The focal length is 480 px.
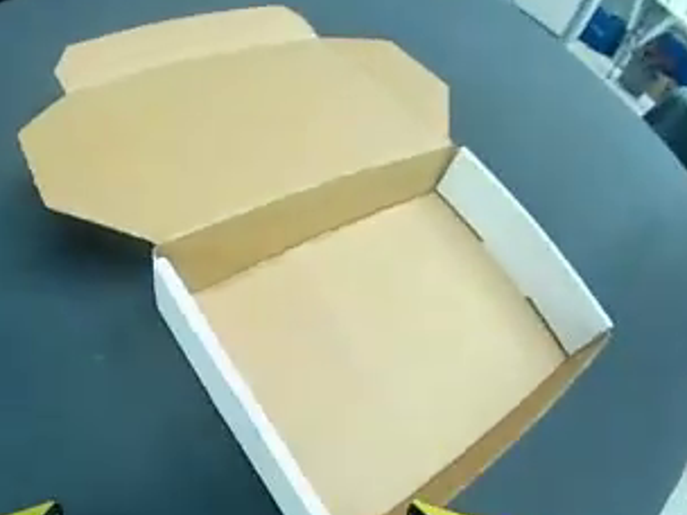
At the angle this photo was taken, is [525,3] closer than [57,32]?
No

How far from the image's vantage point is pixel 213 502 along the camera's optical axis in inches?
6.75

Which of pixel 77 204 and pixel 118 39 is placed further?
pixel 118 39

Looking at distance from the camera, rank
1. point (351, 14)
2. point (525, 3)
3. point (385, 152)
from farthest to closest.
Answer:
1. point (525, 3)
2. point (351, 14)
3. point (385, 152)

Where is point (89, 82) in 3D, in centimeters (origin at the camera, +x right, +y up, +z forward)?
(-14.4, 11.3, 24.5)

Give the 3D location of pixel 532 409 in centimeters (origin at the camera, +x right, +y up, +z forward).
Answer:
(9.7, -7.0, 21.7)

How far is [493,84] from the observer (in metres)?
0.44

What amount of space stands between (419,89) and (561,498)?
10.53 inches

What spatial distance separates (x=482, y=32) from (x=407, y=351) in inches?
18.15

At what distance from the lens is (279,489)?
0.17 meters

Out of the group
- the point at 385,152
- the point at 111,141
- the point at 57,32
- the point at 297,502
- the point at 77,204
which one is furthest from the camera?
the point at 57,32

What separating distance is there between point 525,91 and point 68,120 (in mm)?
430

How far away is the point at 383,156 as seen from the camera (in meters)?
0.26

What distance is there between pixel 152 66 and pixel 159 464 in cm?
23.2

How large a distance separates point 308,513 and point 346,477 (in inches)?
1.85

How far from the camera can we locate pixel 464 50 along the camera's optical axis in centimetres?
47.2

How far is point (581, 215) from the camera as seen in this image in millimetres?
364

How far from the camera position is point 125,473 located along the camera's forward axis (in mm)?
167

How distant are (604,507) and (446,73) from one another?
374 millimetres

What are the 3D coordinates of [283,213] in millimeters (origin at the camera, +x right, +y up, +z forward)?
(-28, 21, 229)

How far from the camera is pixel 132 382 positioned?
0.623 ft

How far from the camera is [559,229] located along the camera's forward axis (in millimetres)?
341
